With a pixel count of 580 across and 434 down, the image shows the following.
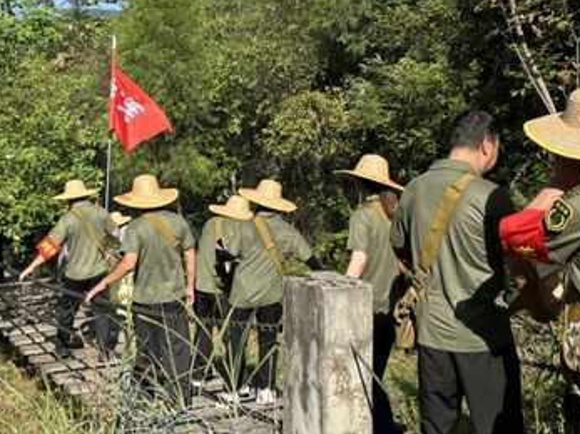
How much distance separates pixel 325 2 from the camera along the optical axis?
15.1 m

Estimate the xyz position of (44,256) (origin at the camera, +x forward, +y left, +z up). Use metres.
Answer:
(7.26, 2.25, -0.34)

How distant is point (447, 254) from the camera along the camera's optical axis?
3.27 m

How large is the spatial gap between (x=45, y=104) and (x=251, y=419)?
6079 mm

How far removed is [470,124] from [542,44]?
6.68 metres

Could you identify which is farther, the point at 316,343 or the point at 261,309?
the point at 261,309

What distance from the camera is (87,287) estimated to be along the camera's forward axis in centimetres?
721

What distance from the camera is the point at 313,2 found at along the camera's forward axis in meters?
15.8

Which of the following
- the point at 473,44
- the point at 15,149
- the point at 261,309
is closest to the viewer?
the point at 261,309

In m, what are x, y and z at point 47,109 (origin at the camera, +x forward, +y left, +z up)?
(7.84, 2.45, 1.10)

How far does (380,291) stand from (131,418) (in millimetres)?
1847

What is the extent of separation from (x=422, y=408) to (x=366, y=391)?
1.66 ft

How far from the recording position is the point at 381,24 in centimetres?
1336

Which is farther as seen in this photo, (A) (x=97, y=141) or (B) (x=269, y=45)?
(B) (x=269, y=45)

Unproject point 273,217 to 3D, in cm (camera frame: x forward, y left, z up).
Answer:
(568, 12, 0)

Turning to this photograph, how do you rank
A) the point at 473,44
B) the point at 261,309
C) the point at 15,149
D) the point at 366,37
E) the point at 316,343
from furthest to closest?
the point at 366,37, the point at 473,44, the point at 15,149, the point at 261,309, the point at 316,343

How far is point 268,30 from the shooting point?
54.8 ft

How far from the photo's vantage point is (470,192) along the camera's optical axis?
3219 mm

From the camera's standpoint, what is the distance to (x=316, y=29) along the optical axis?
1521cm

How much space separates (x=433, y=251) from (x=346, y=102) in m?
11.1

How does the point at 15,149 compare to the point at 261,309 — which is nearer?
the point at 261,309

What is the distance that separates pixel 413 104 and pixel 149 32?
657 cm

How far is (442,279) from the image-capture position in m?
3.28
